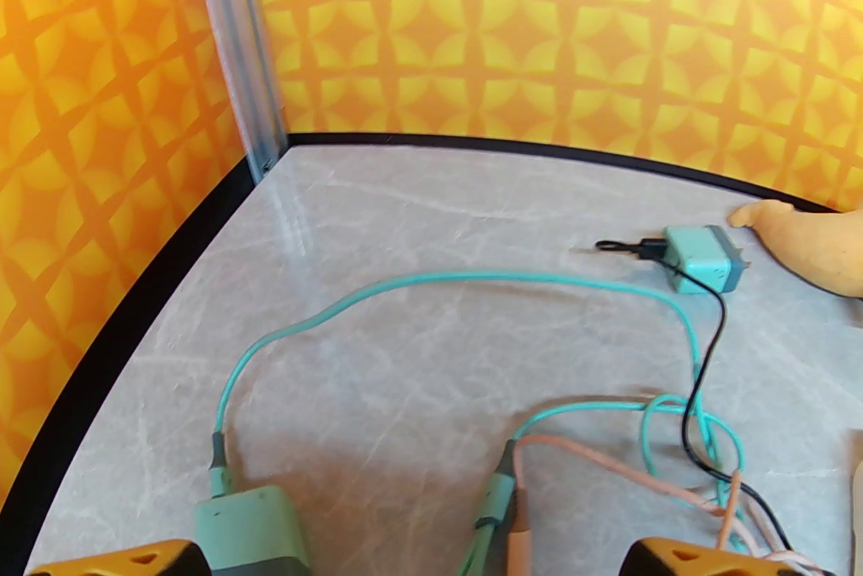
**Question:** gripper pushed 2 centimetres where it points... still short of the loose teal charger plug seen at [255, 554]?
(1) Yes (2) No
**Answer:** 1

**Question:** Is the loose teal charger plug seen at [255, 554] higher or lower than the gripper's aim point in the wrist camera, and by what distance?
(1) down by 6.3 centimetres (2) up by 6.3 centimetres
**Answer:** 1

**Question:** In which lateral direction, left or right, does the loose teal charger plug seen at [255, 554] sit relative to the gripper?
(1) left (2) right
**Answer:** 1

